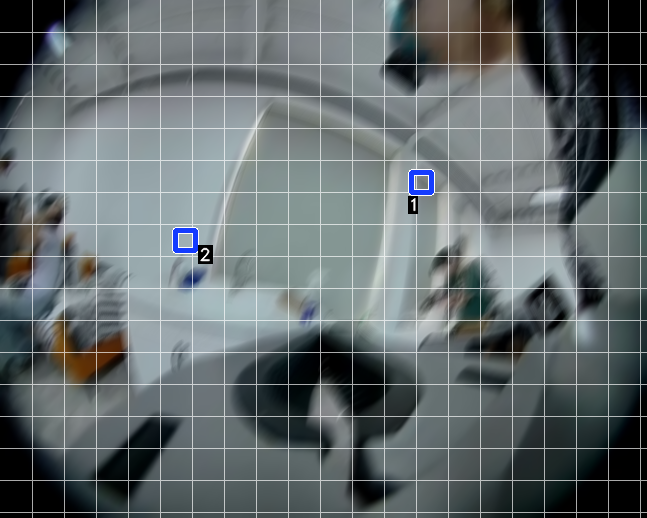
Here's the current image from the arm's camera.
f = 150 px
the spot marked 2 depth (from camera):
86 cm
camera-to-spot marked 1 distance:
184 cm
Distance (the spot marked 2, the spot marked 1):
274 cm
